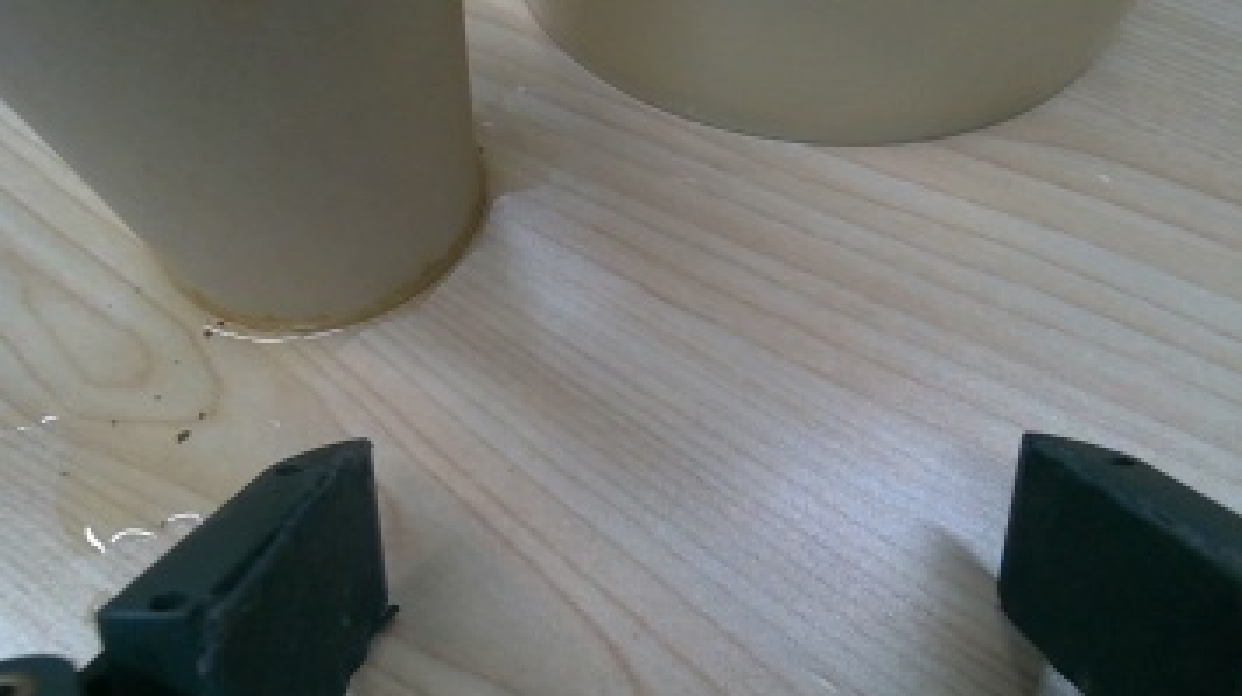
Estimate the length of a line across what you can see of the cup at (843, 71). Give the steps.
True size ~ 9.3 cm
Edges: (596, 71), (1079, 71)
Size in the image = 1079 - 596 = 483 px
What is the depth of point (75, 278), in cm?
12.5
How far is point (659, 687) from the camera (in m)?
0.096
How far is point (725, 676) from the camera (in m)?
0.096
